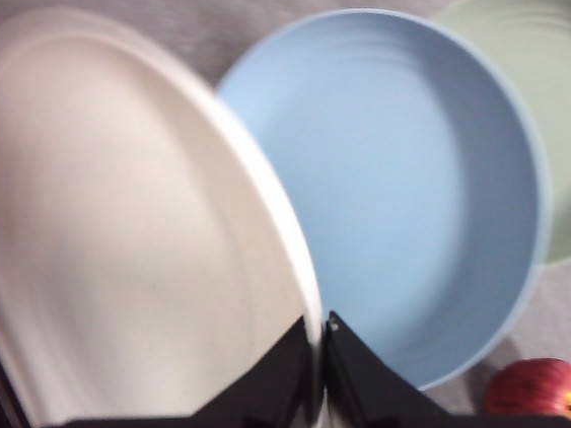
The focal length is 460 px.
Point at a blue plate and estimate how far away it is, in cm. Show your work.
Location: (400, 147)
Edge pixels: (328, 14), (490, 346)
Span in pixels = √((490 − 328)² + (346 − 14)²) = 369 px
Actual span ≈ 17.3 cm
Distance from the camera = focal length × actual span ÷ span in pixels = 460 × 17.3 ÷ 369 = 21.6 cm
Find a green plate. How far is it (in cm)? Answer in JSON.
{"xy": [562, 46], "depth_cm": 30.5}
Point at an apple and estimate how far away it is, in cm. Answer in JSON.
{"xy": [545, 385], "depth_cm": 33.8}
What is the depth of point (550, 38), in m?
0.306
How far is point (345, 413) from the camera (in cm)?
9.0
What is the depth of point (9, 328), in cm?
21.5
